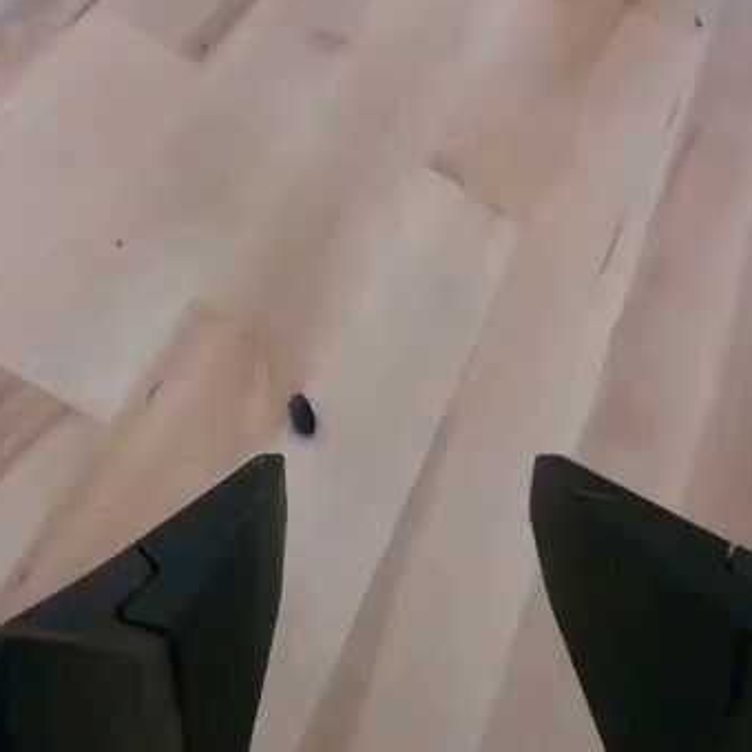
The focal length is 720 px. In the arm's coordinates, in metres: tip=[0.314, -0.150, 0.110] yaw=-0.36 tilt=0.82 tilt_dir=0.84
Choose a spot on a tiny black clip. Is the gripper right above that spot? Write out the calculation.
Tiny black clip: pixel (301, 412)
Spot straight below the gripper: (247, 563)
Error right in the image ≈ 0.014 m
Error up in the image ≈ 0.046 m
Image right, in the arm's axes = (cos(yaw), sin(yaw)) = (cos(-0.36), sin(-0.36)) = (0.936, -0.352)
Image up, in the arm's axes = (-sin(yaw), cos(yaw)) = (0.352, 0.936)
Move = error right * image right + error up * image up = 0.014 * (0.936, -0.352) + 0.046 * (0.352, 0.936) = (0.029, 0.038) m
Target = tip + move = (0.314, -0.150) + (0.029, 0.038) = (0.343, -0.112) m
Length of the move = sqrt(0.029^2 + 0.038^2) = 0.048 m
Lined up (within 0.02 m)? 0.048 >= 0.02, so no
